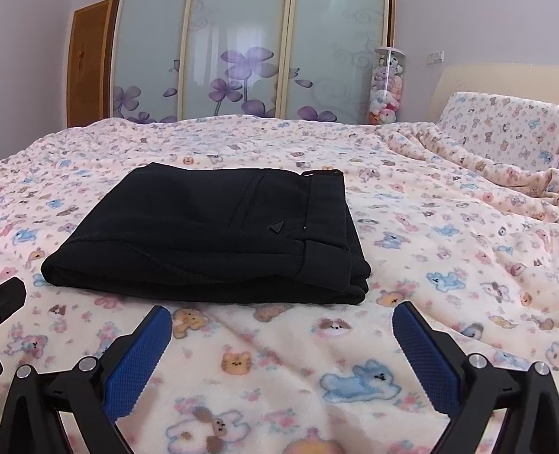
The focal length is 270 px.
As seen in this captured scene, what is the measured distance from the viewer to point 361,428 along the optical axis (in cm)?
10.5

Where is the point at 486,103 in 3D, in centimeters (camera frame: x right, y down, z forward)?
(77.9, -47.1, 70.1)

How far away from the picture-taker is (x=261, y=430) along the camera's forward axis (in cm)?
10.7

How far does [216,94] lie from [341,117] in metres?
1.069

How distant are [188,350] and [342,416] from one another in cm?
11.3

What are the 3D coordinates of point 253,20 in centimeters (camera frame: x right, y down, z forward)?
(-21.8, -167.7, 168.2)

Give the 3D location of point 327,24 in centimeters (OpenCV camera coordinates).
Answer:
(38.9, -167.7, 171.2)

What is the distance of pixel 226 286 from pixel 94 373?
0.143 m

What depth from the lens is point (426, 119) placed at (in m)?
1.437

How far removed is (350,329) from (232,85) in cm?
219.9

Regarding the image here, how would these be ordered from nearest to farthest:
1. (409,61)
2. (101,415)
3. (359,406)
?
(101,415), (359,406), (409,61)

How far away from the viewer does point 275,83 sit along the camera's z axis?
1.951 metres

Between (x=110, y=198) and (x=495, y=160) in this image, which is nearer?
(x=110, y=198)

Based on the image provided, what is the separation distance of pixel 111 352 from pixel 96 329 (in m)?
0.130

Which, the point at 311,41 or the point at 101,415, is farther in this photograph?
the point at 311,41

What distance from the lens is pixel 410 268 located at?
25.0 cm

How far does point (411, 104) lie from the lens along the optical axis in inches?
62.99

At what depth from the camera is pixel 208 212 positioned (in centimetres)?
26.9

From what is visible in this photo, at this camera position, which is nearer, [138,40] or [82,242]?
[82,242]

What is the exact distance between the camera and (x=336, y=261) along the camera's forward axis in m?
0.210

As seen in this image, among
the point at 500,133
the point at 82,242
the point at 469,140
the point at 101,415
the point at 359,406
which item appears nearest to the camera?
the point at 101,415

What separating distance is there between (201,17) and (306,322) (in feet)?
7.925

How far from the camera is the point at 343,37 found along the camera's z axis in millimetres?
1763
